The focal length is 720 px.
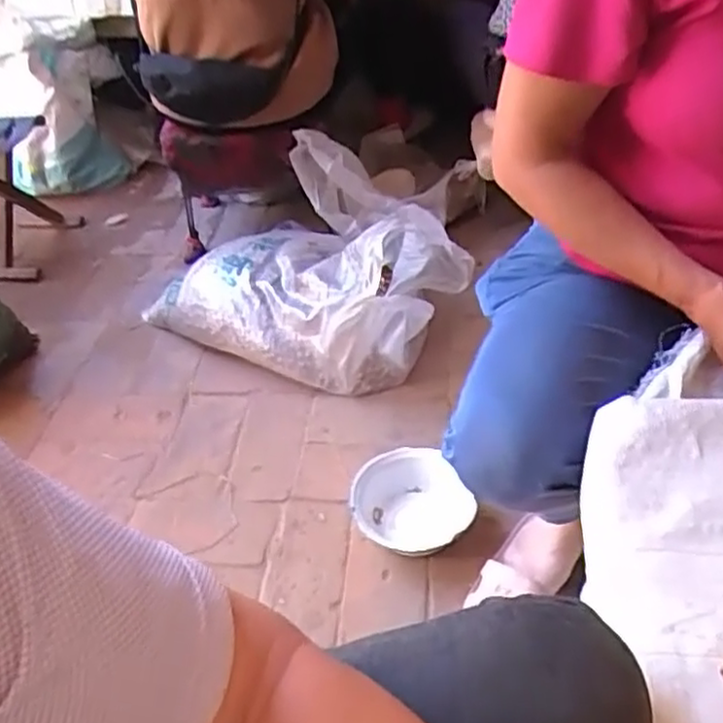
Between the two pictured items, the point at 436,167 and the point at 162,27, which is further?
the point at 436,167

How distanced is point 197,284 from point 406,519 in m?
0.59

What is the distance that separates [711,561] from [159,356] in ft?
3.36

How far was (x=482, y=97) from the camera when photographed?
1487 mm

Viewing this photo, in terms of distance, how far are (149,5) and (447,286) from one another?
2.170ft

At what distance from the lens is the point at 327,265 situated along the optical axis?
1.21m

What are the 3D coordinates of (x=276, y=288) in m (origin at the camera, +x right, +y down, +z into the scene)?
(-0.150, -0.130, 1.268)

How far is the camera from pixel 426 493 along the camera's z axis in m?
1.07

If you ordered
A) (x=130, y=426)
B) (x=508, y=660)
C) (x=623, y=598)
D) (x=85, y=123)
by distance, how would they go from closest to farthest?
(x=508, y=660)
(x=623, y=598)
(x=130, y=426)
(x=85, y=123)

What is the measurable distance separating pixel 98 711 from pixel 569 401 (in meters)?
0.50

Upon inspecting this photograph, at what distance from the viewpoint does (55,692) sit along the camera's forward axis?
0.24 m

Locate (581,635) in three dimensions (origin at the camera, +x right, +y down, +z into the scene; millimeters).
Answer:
(126, 156, 410)

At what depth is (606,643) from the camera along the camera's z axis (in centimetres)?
41.3

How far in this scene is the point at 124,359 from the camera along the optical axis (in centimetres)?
133.8

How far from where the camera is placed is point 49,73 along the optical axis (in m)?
1.55

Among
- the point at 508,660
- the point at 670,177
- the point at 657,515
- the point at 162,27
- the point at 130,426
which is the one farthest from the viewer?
the point at 130,426

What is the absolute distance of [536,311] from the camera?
75.0cm

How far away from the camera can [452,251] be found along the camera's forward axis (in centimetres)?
124.1

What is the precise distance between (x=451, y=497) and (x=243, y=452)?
0.34 metres

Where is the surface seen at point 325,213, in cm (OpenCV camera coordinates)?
(-7.0, -28.4, 137.3)

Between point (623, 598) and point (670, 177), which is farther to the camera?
point (670, 177)

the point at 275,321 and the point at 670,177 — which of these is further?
the point at 275,321

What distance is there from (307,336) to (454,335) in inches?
11.46
